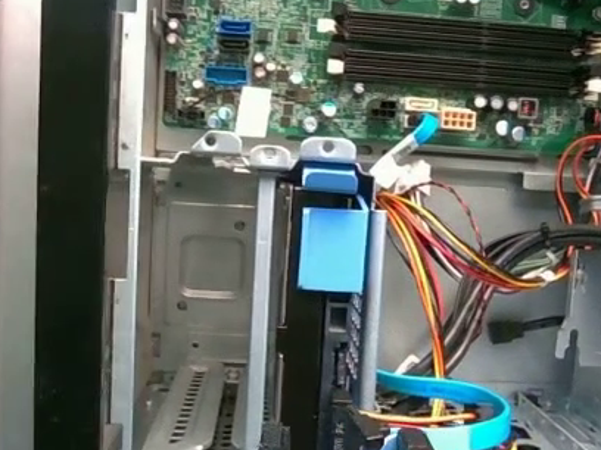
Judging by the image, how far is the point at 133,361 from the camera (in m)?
0.173

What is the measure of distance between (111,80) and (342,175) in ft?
0.232

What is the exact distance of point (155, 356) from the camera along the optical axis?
1.100 ft

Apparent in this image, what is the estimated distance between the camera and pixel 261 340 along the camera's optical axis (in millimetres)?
187

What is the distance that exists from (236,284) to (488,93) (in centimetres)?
17.7

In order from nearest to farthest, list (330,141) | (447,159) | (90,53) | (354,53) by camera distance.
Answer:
1. (90,53)
2. (330,141)
3. (354,53)
4. (447,159)

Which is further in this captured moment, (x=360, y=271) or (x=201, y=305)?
(x=201, y=305)

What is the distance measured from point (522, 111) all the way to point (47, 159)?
0.250 metres

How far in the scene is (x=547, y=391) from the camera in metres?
0.353

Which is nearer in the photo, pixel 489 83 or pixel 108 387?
pixel 108 387

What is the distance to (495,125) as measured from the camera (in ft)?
1.057

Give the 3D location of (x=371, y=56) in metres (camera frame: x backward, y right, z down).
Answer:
(-0.310, 0.038, -0.090)

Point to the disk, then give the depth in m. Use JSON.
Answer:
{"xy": [332, 255], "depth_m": 0.182}

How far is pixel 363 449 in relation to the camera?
0.162 m

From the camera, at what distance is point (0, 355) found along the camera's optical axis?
0.339 m

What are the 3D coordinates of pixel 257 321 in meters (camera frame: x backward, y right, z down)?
(-0.186, -0.014, 0.031)

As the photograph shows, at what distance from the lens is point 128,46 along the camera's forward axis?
16.4 cm

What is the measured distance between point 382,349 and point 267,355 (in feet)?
0.554
